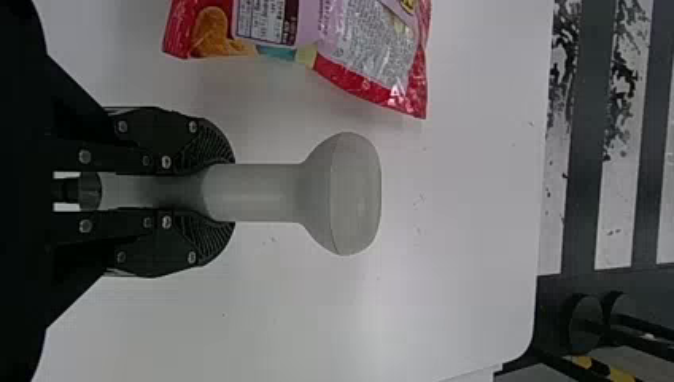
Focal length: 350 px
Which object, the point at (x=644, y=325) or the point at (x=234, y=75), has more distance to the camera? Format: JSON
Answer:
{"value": "point at (x=644, y=325)"}
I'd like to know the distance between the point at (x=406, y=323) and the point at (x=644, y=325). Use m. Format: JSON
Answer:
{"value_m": 2.349}
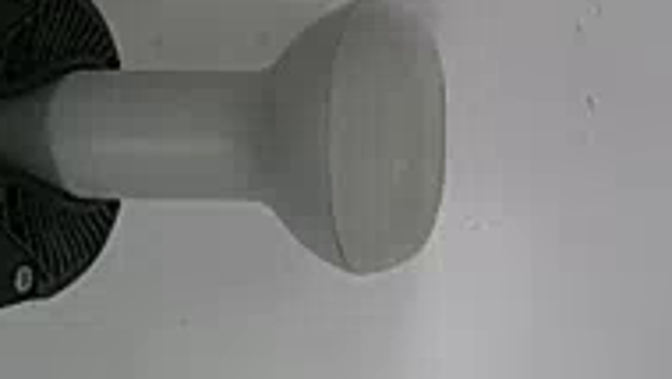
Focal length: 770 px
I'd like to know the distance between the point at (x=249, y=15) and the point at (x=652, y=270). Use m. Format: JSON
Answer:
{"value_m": 0.210}
